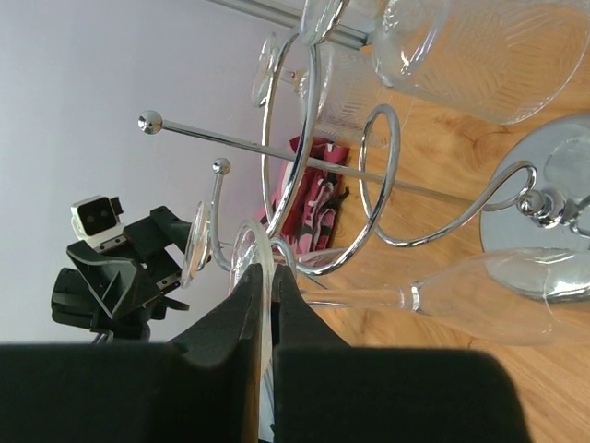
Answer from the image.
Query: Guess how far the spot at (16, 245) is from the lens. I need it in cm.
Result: 78.0 cm
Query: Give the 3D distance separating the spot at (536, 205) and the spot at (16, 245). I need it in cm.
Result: 88.7 cm
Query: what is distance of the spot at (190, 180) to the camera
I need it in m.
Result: 0.824 m
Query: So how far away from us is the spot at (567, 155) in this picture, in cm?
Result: 28.9 cm
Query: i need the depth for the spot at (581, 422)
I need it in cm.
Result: 26.6 cm
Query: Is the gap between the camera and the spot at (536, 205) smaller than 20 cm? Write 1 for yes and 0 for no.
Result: 0
